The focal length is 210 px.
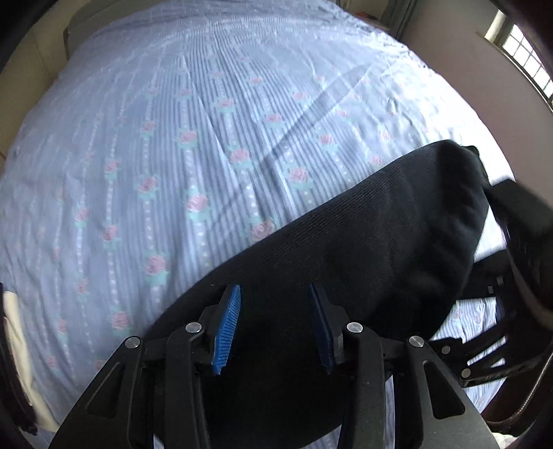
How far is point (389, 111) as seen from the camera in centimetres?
26.9

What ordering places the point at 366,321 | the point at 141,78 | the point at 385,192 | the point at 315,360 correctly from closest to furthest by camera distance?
1. the point at 315,360
2. the point at 366,321
3. the point at 385,192
4. the point at 141,78

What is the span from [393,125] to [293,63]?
7.91 inches

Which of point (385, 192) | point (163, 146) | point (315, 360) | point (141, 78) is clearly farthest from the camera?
point (141, 78)

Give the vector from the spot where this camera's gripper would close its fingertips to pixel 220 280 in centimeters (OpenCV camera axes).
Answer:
(-3.8, -0.2, 1.8)

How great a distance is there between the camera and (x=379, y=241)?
173mm

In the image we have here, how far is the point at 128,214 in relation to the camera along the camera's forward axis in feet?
0.595

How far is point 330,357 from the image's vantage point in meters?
0.067

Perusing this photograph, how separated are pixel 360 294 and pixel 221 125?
0.229m

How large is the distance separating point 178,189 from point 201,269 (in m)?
0.084

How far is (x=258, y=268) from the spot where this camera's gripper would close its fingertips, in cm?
2.9

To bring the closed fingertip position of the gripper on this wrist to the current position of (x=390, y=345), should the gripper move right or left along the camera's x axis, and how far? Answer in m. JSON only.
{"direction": "right", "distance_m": 0.048}

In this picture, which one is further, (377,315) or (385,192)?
(385,192)

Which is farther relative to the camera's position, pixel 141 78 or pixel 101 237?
pixel 141 78

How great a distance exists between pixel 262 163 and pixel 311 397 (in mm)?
216

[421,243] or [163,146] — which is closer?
[421,243]

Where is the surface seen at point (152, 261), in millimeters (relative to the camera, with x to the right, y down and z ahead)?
(-110, 23, 171)

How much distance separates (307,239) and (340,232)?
30mm

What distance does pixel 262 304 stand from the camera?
149 millimetres

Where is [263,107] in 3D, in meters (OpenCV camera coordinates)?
(-0.013, -0.163, 0.236)

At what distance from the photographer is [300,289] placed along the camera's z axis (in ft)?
0.506

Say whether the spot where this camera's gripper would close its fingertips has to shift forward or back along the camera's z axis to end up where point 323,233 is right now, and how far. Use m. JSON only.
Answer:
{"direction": "forward", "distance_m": 0.034}

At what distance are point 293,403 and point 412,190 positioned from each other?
23.3 centimetres

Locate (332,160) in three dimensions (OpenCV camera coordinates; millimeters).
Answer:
(65, -83, 219)

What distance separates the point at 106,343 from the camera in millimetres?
140

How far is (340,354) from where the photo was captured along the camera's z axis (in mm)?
67

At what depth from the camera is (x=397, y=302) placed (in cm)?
16.3
